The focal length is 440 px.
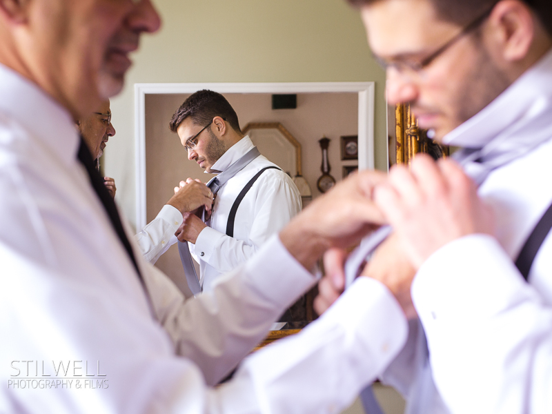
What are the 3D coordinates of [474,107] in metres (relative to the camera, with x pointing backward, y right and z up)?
(-0.56, 0.25, 0.13)

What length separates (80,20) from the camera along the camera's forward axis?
0.55 m

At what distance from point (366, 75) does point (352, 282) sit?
1.53 m

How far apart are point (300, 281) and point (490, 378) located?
0.37m

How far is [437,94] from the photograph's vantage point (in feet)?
1.86

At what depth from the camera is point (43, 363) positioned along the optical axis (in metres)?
0.41

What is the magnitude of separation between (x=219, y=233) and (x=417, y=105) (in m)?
1.24

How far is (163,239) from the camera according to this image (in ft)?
5.83

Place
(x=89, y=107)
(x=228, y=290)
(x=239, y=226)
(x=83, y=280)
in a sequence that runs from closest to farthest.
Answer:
(x=83, y=280) < (x=89, y=107) < (x=228, y=290) < (x=239, y=226)

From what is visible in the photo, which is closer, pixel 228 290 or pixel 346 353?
pixel 346 353

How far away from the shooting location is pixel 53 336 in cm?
40

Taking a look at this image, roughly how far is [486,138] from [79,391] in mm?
542

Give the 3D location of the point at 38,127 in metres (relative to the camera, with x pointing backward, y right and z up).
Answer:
(-0.53, -0.28, 0.09)

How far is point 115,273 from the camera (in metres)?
0.48

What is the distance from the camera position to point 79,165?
64cm

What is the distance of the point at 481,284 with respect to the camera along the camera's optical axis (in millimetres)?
435

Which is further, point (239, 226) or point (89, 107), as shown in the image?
point (239, 226)

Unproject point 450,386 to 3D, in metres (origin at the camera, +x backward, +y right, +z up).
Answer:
(-0.46, 0.18, -0.19)

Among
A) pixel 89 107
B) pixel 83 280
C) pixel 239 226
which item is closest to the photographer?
pixel 83 280

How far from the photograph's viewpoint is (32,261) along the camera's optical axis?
1.30 feet

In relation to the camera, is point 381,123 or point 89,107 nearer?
point 89,107

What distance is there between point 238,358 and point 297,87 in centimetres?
135

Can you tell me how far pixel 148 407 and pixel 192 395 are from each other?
0.04m
